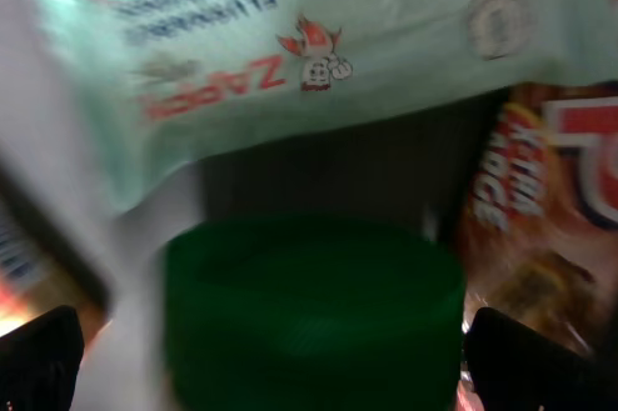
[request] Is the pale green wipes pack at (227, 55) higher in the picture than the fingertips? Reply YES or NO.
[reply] YES
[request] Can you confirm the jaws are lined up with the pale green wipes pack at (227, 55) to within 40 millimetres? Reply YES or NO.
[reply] NO
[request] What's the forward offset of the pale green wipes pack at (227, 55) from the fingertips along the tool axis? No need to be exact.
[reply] 2 centimetres
